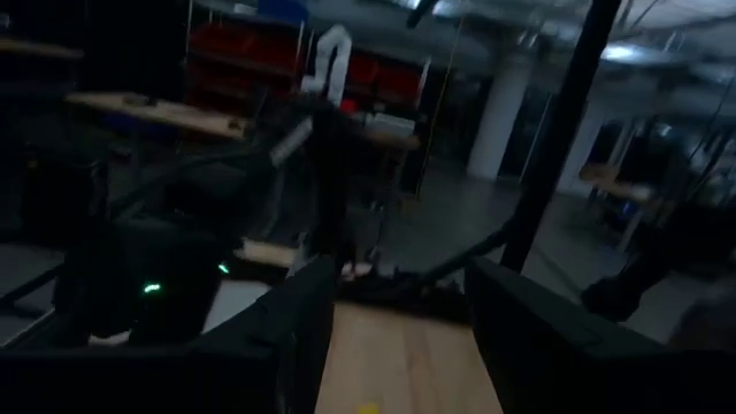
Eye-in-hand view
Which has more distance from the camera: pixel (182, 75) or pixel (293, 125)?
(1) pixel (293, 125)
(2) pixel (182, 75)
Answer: (2) pixel (182, 75)
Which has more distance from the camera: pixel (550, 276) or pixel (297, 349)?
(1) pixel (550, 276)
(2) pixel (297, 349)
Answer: (1) pixel (550, 276)
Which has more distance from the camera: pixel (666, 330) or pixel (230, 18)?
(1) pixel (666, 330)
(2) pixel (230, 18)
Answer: (2) pixel (230, 18)
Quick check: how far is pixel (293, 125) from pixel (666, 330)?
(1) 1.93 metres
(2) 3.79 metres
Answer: (2) 3.79 metres
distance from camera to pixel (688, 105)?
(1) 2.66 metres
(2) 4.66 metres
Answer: (2) 4.66 metres
